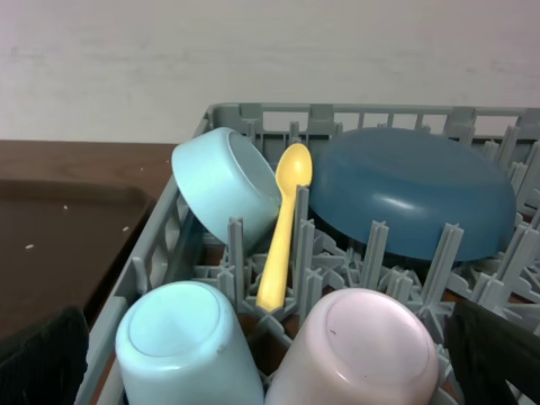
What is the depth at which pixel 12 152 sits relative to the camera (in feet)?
1.92

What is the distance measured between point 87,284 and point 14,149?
405 mm

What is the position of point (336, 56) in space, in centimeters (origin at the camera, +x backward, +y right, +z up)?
(-54.4, 9.9, 21.7)

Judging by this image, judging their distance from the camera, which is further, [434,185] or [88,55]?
[88,55]

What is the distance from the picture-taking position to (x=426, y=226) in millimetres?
284

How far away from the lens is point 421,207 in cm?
28.7

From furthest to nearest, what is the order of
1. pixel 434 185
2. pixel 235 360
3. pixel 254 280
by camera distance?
pixel 254 280, pixel 434 185, pixel 235 360

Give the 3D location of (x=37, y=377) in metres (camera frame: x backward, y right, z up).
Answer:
(-0.076, -0.050, -0.037)

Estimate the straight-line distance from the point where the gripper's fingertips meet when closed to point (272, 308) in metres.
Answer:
0.20

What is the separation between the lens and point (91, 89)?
22.88 inches

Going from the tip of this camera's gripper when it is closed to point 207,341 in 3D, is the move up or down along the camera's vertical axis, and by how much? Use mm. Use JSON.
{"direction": "down", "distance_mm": 27}

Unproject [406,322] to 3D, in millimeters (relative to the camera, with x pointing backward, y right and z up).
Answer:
(-162, 60, -53)

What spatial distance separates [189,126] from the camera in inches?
23.96

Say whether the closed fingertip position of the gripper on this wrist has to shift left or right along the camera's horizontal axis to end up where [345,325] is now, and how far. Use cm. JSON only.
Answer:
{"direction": "right", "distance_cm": 3.6}

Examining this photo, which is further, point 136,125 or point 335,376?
point 136,125

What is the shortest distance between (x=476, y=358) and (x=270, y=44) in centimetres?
53.2

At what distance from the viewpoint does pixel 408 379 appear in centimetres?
13.8

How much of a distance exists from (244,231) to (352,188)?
0.10m

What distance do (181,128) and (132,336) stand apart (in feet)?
1.61

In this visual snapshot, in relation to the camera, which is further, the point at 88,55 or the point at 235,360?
the point at 88,55

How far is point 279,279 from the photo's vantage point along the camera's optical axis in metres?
0.30

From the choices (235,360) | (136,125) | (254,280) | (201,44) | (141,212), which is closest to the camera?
(235,360)

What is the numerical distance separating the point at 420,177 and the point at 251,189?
0.468 ft

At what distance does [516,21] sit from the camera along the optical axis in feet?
1.68

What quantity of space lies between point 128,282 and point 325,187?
7.38 inches

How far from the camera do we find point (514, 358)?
7.1 centimetres

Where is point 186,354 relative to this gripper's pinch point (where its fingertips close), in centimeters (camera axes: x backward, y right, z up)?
(-5.8, -3.2, -3.0)
